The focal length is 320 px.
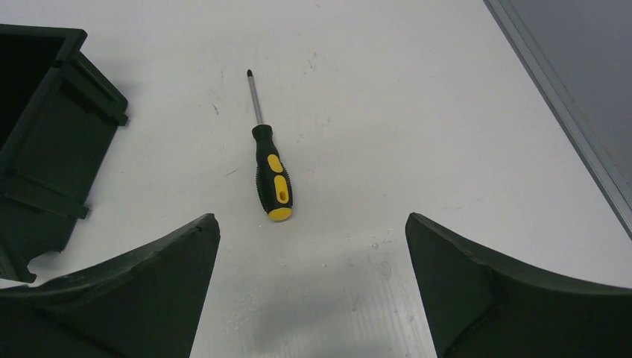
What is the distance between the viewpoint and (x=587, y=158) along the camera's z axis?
0.849 ft

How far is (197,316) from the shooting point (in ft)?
0.397

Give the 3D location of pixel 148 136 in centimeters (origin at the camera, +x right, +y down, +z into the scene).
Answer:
(-15.3, -4.2, 29.2)

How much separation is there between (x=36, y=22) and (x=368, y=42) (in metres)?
0.374

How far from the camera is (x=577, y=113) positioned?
0.278 metres

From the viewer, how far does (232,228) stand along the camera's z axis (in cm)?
25.2

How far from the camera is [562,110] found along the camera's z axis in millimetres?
279

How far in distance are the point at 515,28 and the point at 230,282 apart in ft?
1.194

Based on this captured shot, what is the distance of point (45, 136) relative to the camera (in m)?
0.222

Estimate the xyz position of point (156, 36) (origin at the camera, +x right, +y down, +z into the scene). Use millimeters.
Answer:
(-171, -155, 342)

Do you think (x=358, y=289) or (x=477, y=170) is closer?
(x=358, y=289)

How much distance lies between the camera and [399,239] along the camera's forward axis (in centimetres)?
24.2

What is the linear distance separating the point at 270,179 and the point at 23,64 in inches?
9.41

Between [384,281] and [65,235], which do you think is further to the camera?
[65,235]

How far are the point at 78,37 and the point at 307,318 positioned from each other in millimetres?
265

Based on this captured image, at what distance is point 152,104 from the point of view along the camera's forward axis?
12.04 inches

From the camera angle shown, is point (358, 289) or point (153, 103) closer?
point (358, 289)

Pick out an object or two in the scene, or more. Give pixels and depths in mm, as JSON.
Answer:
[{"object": "screwdriver", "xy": [272, 177], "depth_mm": 241}]
